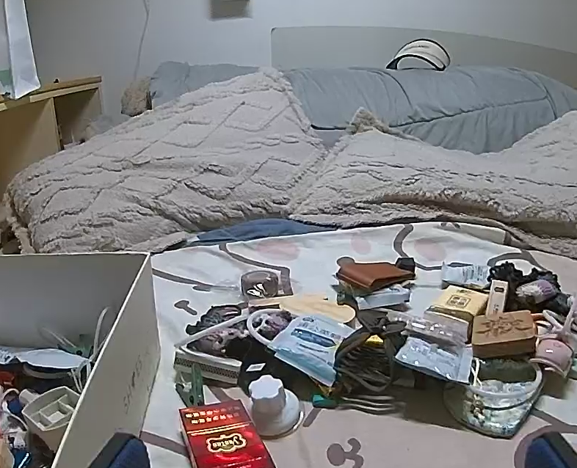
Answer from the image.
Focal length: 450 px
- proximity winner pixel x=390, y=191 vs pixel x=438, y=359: pixel x=438, y=359
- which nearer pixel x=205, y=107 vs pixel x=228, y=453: pixel x=228, y=453
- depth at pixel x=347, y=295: 52 cm
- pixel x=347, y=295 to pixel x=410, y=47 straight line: 94 cm
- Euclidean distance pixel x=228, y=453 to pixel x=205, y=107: 78 cm
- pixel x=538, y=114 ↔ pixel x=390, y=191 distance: 61 cm
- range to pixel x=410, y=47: 119 cm
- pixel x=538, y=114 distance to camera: 103 cm
